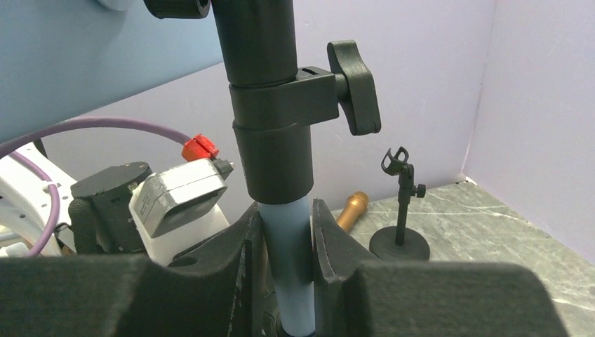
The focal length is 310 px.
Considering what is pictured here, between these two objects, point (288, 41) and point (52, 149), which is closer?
point (288, 41)

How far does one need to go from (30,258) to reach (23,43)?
81 mm

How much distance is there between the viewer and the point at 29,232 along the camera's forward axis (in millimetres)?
369

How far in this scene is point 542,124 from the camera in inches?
23.58

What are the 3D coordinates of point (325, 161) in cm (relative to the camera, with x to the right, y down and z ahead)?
(5.4, -1.2, 71.4)

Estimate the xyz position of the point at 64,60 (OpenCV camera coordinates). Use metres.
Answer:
(-0.071, -0.032, 0.090)

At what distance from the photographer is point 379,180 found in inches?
30.71

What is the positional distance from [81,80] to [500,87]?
796 millimetres

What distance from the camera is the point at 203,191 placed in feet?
0.572

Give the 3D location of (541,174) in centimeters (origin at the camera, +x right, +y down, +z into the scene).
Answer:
(48.8, 1.5, 61.6)

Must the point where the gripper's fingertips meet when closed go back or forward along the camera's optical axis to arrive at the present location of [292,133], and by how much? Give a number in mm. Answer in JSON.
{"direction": "back", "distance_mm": 59}

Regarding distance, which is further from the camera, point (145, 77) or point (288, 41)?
point (145, 77)

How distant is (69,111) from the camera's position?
0.310 ft

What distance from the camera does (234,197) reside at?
27.42 inches

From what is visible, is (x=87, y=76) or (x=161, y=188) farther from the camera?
(x=161, y=188)

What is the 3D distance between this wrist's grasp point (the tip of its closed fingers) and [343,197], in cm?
63.6

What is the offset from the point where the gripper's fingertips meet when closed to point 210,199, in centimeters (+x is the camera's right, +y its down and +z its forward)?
(-5.1, 0.1, 3.8)

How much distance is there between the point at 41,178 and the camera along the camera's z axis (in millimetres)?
325

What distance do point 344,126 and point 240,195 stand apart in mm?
283

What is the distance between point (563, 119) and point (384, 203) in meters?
0.382

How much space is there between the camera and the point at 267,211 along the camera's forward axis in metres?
0.107

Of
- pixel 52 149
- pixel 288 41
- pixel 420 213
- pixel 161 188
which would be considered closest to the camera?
pixel 288 41

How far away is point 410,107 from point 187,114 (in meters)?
0.489

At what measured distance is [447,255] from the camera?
0.582m

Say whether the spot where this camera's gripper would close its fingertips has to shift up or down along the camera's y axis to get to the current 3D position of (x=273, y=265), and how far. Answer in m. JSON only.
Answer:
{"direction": "down", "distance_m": 0.020}

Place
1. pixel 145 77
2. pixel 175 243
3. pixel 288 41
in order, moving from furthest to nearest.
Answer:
pixel 175 243 → pixel 145 77 → pixel 288 41

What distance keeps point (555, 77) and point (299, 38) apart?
0.483m
